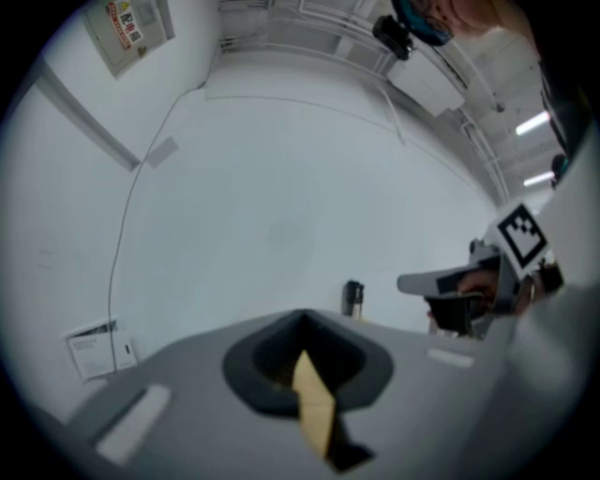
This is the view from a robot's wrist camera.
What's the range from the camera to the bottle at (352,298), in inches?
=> 23.3
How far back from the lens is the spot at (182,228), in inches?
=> 21.0
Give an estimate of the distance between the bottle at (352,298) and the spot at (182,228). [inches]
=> 33.1
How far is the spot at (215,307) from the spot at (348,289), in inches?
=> 24.0
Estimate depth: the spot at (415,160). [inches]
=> 37.7
